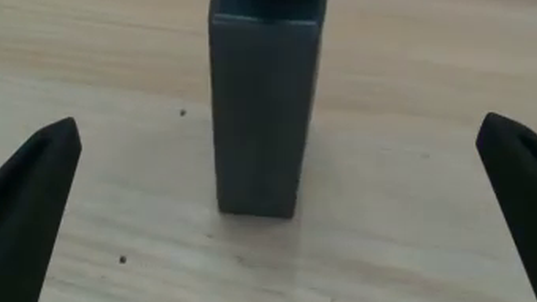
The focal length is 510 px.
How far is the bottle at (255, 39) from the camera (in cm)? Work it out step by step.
Real span ≈ 3.3 cm
Edge pixels: (209, 35), (319, 46)
Span in the image = √((319 - 209)² + (46 - 35)²) = 111 px
Distance from the camera = focal length × real span / span in the image = 510 × 3.3 / 111 = 15.2 cm
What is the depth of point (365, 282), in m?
0.212
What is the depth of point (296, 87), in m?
0.167
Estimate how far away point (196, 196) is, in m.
0.236
